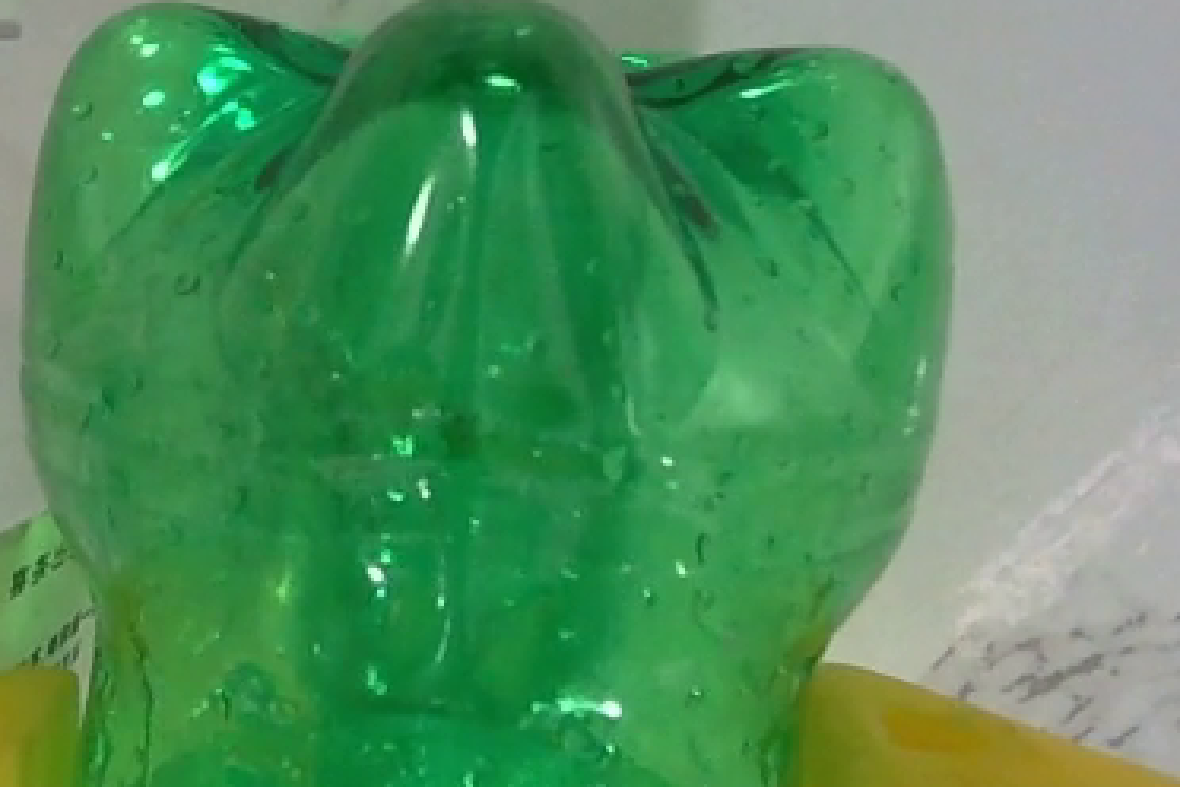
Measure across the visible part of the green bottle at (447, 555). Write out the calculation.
Actual size ~ 5.4 cm
Edge pixels: (80, 555), (886, 555)
Size in the image = 886 - 80 = 806 px
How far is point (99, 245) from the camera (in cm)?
7.8
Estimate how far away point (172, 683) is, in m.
0.076
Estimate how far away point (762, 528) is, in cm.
7.8
